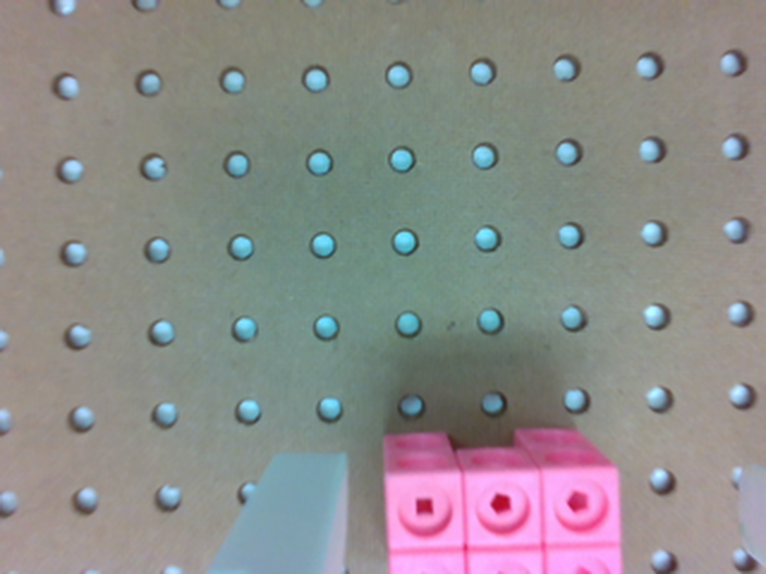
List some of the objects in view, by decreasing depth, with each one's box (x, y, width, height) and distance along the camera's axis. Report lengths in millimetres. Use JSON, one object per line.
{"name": "pink plastic block", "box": [383, 433, 69, 19], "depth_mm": 217}
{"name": "pink plastic block", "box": [515, 428, 81, 22], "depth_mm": 214}
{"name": "pink plastic block", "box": [517, 430, 105, 115], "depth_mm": 184}
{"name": "pink plastic block", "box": [383, 435, 81, 115], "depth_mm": 184}
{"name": "pink plastic block", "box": [457, 447, 86, 101], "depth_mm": 183}

